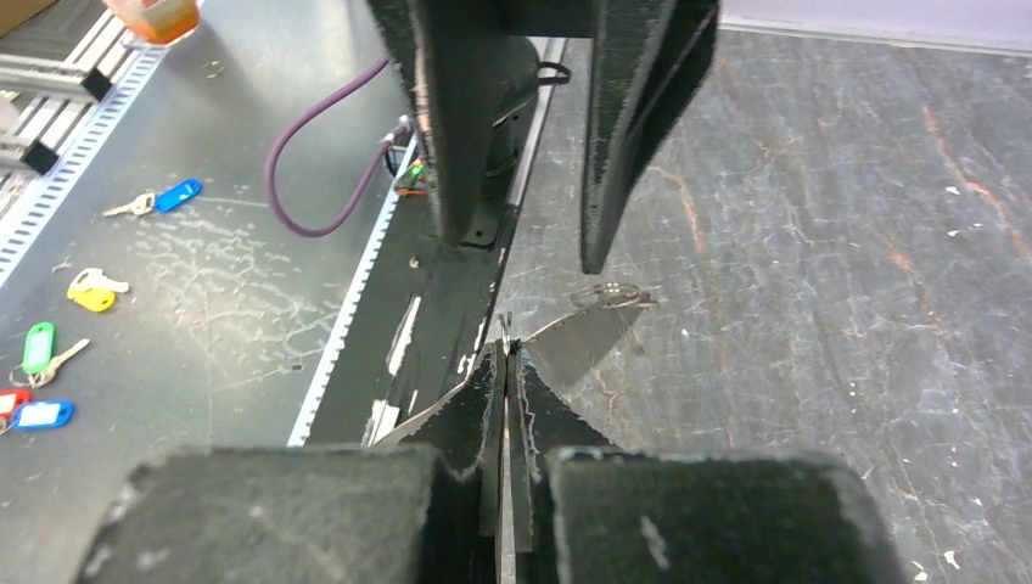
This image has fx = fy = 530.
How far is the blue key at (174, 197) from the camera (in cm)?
50.0
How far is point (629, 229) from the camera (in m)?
0.478
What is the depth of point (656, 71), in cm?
14.0
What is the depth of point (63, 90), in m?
0.588
